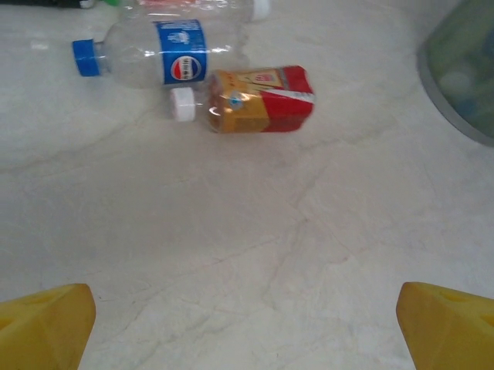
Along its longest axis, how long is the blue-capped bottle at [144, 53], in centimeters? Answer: around 15.2cm
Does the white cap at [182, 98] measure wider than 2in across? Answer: no
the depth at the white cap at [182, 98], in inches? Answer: around 10.3in
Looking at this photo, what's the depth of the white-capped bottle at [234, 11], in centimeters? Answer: around 33.1cm
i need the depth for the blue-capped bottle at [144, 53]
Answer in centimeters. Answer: around 26.3cm
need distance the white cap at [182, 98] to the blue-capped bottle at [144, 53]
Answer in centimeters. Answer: around 5.2cm
